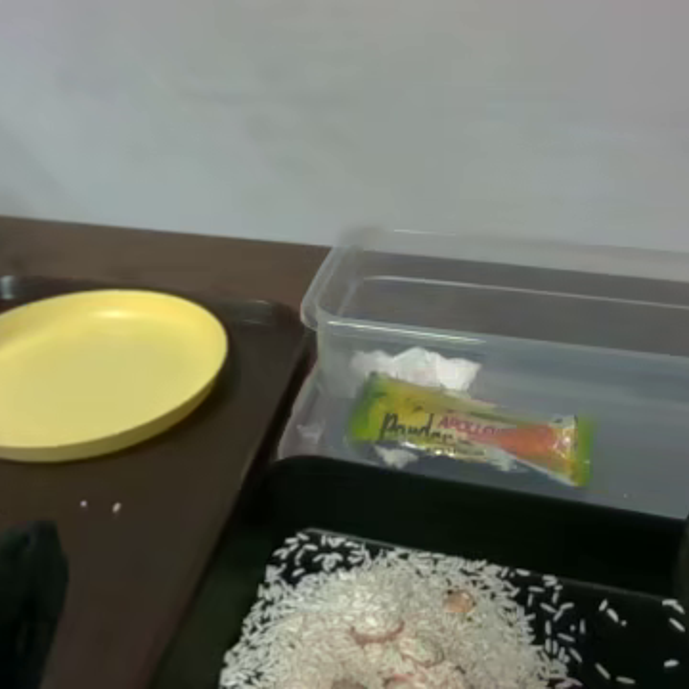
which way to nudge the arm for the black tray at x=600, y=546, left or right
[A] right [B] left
A
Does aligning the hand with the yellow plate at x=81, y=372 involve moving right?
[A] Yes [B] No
B
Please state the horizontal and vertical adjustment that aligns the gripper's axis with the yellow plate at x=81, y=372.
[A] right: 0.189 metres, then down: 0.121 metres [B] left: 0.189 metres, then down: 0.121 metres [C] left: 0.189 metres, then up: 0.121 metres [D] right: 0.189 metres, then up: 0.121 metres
B
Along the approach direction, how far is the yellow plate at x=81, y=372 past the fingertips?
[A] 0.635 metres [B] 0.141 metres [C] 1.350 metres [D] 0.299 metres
D
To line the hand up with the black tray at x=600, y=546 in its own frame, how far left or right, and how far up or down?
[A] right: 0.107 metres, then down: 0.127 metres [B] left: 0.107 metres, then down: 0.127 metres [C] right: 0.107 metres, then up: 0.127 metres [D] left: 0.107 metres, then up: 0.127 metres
A
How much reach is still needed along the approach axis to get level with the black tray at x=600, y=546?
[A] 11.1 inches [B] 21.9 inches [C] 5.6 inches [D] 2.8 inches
C
